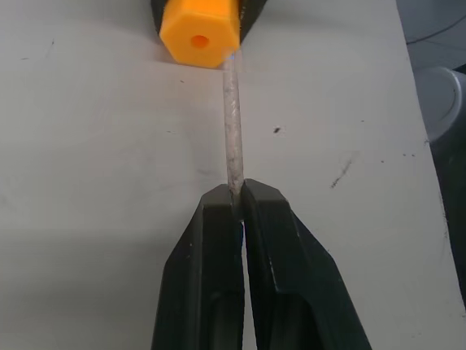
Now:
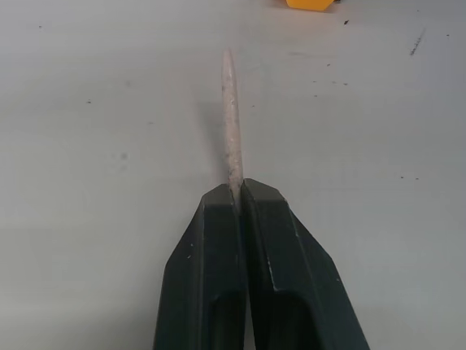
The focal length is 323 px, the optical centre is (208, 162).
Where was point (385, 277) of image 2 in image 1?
out of view
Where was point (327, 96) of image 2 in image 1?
hidden
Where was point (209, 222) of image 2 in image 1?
on the gripper
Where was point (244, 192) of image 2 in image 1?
on the gripper
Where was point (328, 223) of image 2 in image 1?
out of view
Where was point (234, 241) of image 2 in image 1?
on the gripper
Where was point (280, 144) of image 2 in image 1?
hidden
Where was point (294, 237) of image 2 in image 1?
on the gripper
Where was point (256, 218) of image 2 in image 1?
on the gripper
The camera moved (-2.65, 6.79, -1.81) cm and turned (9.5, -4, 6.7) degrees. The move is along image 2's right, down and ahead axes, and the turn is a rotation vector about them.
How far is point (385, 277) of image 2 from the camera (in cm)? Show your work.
In image 1: out of view, so can't triangulate
Depth by eye ≈ 9.4 cm
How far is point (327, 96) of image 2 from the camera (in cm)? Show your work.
In image 1: hidden, so can't triangulate
Depth by eye ≈ 13.1 cm
